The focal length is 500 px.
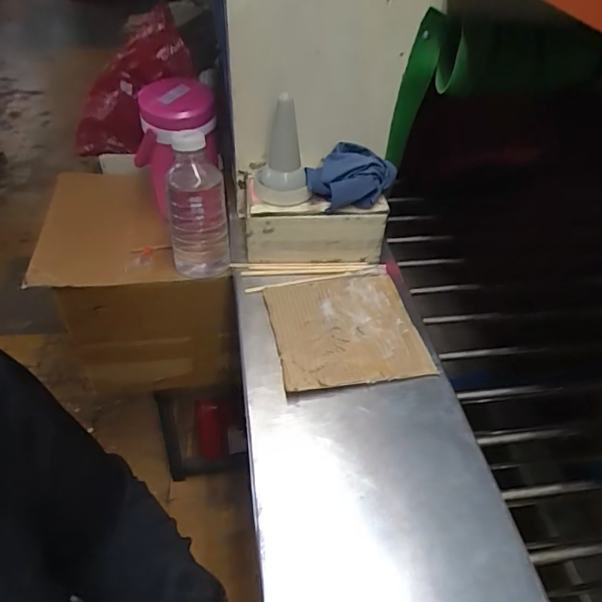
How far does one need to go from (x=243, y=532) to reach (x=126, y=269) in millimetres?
672

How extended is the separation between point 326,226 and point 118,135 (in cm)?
56.9

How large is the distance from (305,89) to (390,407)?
2.179 ft

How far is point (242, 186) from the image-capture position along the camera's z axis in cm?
76.9

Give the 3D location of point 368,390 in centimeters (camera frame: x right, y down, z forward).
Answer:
(7.6, 10.2, 57.0)

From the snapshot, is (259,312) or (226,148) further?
(226,148)

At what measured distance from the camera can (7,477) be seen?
0.211 meters

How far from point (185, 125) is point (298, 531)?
0.598 m

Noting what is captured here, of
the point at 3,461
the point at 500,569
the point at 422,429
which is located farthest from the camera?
the point at 422,429

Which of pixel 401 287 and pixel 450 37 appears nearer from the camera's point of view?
pixel 450 37

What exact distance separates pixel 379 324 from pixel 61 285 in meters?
0.512

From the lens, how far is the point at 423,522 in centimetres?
46.5

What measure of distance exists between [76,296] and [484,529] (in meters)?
0.686

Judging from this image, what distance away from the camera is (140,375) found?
0.963 metres

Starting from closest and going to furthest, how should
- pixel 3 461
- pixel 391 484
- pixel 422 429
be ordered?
pixel 3 461 → pixel 391 484 → pixel 422 429

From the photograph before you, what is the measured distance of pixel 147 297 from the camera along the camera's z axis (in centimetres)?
83.6

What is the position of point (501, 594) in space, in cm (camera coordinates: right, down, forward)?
(16.7, 24.5, 42.0)

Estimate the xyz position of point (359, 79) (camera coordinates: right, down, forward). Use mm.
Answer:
(109, -413, 937)

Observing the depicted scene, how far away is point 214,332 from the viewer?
0.906 m

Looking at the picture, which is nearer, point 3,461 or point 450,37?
point 3,461

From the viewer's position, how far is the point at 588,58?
675 mm

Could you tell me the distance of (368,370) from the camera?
1.912 feet

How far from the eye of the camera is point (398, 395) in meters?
0.569
